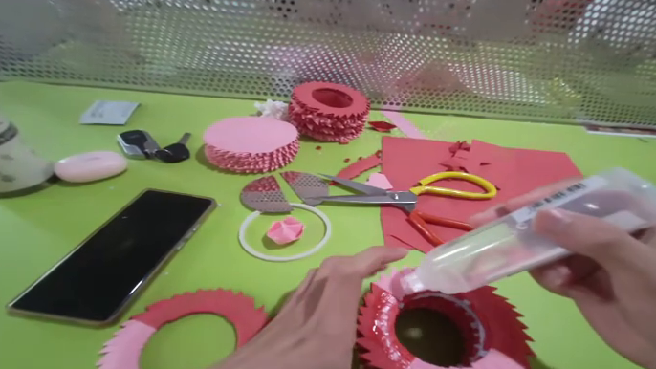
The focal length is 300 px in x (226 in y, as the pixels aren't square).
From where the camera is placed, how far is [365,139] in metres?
0.460

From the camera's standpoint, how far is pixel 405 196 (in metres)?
0.346

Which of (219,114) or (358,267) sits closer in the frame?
(358,267)

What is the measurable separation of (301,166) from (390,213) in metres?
0.145

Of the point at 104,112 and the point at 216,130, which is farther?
the point at 104,112

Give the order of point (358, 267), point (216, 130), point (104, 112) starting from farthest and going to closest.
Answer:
1. point (104, 112)
2. point (216, 130)
3. point (358, 267)

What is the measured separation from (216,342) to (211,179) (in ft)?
0.766

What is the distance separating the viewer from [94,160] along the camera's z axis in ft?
1.201

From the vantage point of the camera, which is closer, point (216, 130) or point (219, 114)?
point (216, 130)

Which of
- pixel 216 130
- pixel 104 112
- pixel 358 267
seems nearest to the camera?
pixel 358 267

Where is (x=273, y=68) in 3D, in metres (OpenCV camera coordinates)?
(-0.094, -0.277, 0.607)

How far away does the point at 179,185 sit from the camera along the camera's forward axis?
362 mm

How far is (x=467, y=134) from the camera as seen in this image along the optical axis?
49.0 centimetres

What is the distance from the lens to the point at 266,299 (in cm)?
24.3

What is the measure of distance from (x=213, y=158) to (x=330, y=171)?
0.451ft

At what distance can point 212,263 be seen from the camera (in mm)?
274

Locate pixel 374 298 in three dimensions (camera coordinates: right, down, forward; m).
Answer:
(0.031, 0.101, 0.188)

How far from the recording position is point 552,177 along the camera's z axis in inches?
15.58

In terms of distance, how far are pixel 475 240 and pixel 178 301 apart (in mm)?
234

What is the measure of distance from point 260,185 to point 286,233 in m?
0.137

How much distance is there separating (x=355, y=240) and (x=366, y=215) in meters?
0.043

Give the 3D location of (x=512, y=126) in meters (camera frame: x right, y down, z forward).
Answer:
(0.328, -0.136, 0.519)

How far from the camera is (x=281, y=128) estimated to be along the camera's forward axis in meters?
0.400
